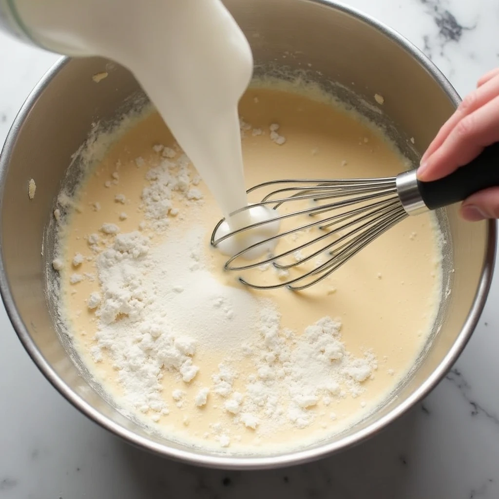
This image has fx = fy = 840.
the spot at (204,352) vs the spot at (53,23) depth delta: 0.102 metres.
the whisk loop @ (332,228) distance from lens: 0.508 metres.
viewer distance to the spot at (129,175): 0.525 metres.
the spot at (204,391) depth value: 0.466 metres.
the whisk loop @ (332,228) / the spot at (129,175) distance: 0.131 metres.
